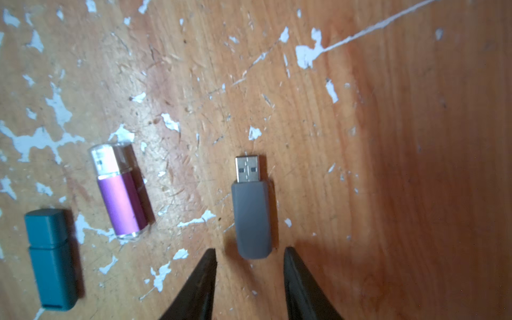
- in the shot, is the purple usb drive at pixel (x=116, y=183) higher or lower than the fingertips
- In the shot, the purple usb drive at pixel (x=116, y=183) appears higher than the fingertips.
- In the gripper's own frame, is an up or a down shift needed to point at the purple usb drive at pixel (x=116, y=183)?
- To aim directly at the purple usb drive at pixel (x=116, y=183), the end effector must shift, in its own frame, up.
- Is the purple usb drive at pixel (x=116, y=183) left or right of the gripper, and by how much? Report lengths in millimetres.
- Roughly 74 millimetres left for the purple usb drive at pixel (x=116, y=183).
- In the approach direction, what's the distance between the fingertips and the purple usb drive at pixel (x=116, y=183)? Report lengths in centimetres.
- Roughly 1.8 centimetres.
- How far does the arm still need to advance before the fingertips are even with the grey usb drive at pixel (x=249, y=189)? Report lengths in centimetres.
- Approx. 1.6 centimetres.
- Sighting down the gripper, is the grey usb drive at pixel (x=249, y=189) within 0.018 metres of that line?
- nope
